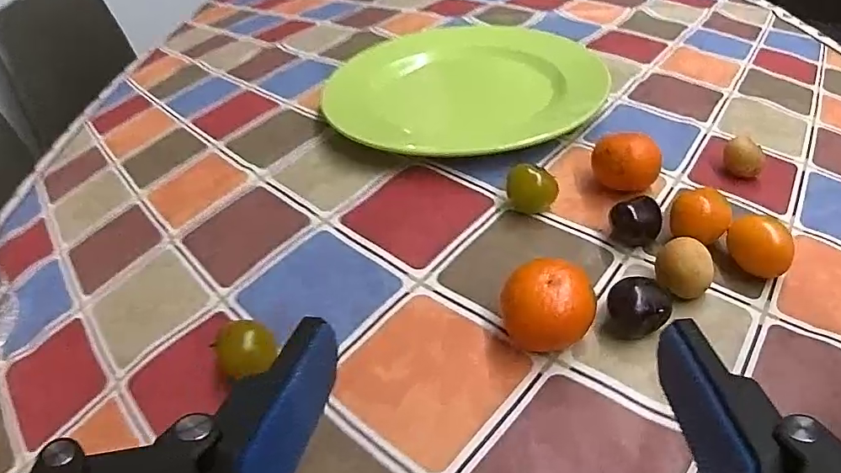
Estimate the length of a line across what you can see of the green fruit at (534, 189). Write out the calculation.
Real span ≈ 2.9 cm
Edge pixels: (505, 189), (558, 189)
Apparent span = 558 - 505 = 53 px
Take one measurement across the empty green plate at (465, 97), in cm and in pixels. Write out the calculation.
Real span ≈ 22.0 cm
Edge pixels: (318, 102), (611, 79)
Apparent span = sqrt((611 - 318)^2 + (102 - 79)^2) = 294 px
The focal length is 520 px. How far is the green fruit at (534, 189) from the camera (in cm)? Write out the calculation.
Depth = focal length * real span / apparent span = 520 * 2.9 / 53 = 28.5 cm
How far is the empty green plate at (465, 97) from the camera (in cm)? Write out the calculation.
Depth = focal length * real span / apparent span = 520 * 22.0 / 294 = 38.9 cm
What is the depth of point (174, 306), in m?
0.235
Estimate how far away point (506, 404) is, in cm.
19.5
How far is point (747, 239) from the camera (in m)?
0.235
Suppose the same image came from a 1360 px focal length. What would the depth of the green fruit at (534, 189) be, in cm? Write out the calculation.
Depth = focal length * real span / apparent span = 1360 * 2.9 / 53 = 74.4 cm
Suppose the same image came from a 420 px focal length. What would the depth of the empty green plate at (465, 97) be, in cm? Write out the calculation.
Depth = focal length * real span / apparent span = 420 * 22.0 / 294 = 31.4 cm
